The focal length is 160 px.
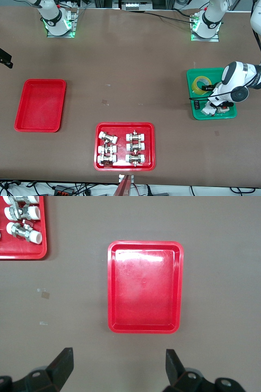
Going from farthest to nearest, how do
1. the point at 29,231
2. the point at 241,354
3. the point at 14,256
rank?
the point at 241,354
the point at 14,256
the point at 29,231

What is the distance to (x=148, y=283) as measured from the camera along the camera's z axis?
1.938 feet

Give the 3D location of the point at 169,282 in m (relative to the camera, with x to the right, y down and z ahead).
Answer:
(0.143, -0.046, 0.590)

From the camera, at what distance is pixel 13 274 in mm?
589

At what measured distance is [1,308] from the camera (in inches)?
23.90

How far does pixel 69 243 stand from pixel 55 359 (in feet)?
1.743

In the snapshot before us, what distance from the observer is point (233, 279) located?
587 mm

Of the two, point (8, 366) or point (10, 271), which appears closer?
point (10, 271)

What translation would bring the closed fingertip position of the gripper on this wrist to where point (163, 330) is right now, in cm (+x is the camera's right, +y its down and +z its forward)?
(12.7, 7.2, 41.5)

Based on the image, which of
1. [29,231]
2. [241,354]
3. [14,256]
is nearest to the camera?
[29,231]

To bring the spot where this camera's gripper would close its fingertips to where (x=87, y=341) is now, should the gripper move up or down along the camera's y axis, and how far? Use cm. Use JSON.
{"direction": "down", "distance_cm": 12.7}

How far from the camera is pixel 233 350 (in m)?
0.627

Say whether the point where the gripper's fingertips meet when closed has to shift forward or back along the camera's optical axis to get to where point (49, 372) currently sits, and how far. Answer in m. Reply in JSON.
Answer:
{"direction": "back", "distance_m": 0.051}

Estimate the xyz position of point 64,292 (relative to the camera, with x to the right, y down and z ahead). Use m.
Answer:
(-0.254, -0.009, 0.598)

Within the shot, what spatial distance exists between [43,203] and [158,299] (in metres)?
0.517

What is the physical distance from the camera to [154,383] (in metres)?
0.651

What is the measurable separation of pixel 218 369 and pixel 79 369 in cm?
57.0

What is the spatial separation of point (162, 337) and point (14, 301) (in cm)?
58.8

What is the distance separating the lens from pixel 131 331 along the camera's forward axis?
1.921ft

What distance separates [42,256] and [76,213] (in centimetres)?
19.7

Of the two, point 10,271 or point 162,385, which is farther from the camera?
point 162,385

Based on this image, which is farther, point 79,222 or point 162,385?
point 162,385

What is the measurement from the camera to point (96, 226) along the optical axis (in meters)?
0.563

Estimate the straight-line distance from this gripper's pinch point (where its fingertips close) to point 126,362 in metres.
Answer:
0.521

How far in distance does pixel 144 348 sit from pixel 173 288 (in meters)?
0.263

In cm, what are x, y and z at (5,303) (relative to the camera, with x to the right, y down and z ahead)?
(-48.9, 3.5, 60.5)

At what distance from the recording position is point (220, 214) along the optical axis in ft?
1.821
